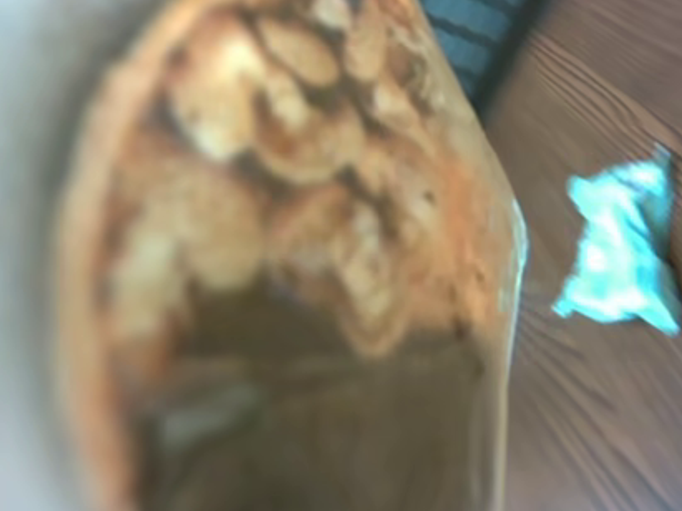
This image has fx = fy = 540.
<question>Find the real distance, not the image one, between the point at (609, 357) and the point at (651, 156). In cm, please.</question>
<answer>14.6 cm</answer>
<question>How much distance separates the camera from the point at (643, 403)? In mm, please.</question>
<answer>336 mm</answer>
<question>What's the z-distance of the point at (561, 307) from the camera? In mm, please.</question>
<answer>423 mm</answer>
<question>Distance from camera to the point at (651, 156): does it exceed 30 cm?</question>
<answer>Yes</answer>
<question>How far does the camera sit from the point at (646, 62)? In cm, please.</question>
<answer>38.9 cm</answer>
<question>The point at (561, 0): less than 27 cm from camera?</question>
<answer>No</answer>
